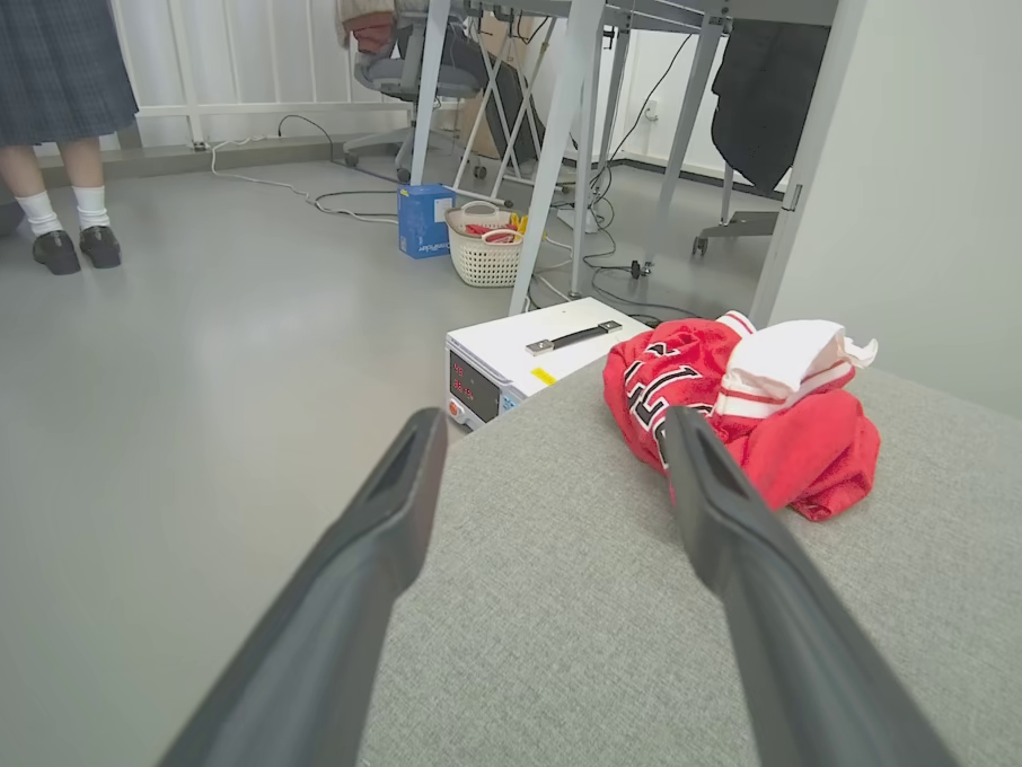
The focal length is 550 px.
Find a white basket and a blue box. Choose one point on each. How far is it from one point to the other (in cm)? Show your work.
White basket: pixel (484, 261), depth ~ 148.4 cm
Blue box: pixel (424, 201), depth ~ 159.4 cm
Difference across the image ~ 27.1 cm
Depth difference = 159.4 - 148.4 = 11.0 cm
Distance = sqrt(difference across the image**2 + depth difference**2) = sqrt(27.1**2 + 11.0**2) = 29.2 cm
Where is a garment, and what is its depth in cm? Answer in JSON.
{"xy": [14, 69], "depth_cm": 107.1}
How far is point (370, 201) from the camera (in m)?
2.296
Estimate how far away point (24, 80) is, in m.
1.093
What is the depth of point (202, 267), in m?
1.580
